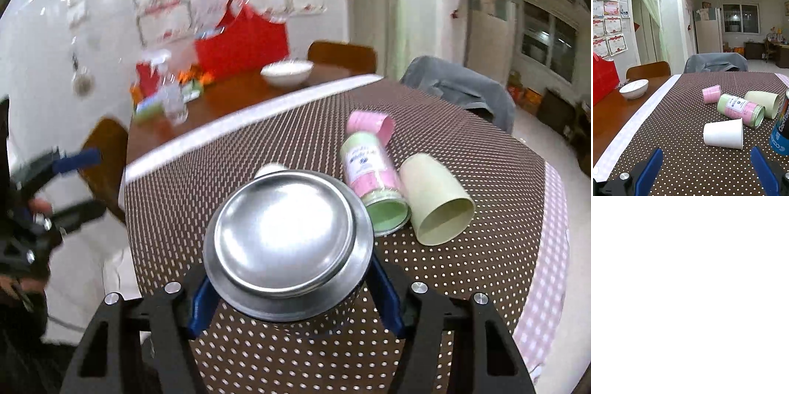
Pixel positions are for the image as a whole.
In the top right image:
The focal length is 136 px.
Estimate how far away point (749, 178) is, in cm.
23.8
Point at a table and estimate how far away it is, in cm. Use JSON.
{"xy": [705, 185], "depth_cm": 23.2}
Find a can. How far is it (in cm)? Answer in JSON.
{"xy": [785, 139], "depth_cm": 19.2}
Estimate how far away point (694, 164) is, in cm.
28.0
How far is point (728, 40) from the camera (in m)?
4.330
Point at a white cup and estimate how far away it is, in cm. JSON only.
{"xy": [724, 134], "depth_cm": 28.3}
